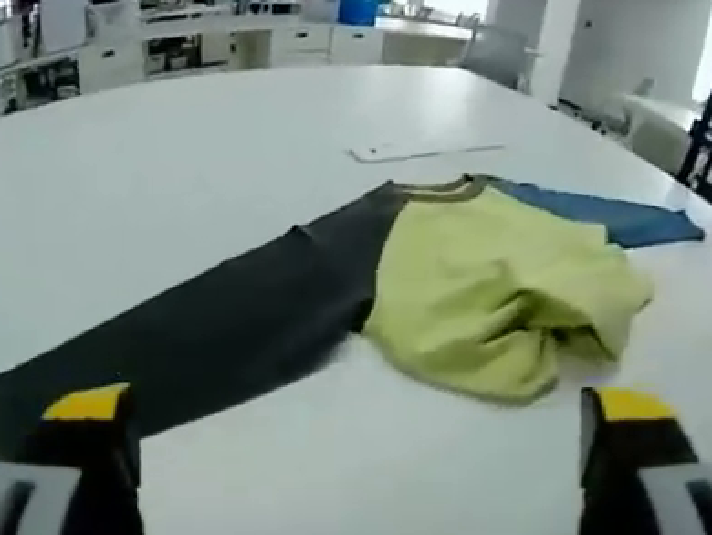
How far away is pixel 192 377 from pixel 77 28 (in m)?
2.152

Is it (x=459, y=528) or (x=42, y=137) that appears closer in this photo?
(x=459, y=528)

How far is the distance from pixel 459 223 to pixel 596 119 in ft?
10.949

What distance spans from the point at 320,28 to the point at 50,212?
7.196 feet

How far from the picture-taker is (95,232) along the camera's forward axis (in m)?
0.336

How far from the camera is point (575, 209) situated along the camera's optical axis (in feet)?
1.550

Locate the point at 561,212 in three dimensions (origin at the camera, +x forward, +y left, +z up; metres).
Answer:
(0.456, -0.269, 0.068)

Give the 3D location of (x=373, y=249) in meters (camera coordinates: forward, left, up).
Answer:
(0.359, -0.016, 0.017)

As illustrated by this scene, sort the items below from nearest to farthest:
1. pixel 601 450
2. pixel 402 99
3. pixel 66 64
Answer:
pixel 601 450 → pixel 402 99 → pixel 66 64

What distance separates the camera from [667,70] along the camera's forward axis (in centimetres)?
306.0

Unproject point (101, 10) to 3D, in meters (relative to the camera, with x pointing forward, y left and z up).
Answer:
(1.354, 1.336, 1.298)

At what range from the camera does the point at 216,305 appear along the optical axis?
0.939 ft

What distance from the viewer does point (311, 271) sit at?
327 mm

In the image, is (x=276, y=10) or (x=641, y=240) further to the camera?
(x=276, y=10)

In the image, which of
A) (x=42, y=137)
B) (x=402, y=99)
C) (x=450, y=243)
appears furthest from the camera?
(x=402, y=99)

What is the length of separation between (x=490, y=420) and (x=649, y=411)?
6.74 inches

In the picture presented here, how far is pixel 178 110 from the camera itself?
0.616 m

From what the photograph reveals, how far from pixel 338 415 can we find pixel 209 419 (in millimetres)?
82

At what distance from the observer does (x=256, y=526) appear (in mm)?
172

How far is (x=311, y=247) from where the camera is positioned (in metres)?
0.353

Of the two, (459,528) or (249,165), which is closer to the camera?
(459,528)

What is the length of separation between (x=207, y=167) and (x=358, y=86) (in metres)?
0.496

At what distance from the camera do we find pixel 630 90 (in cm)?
358.7
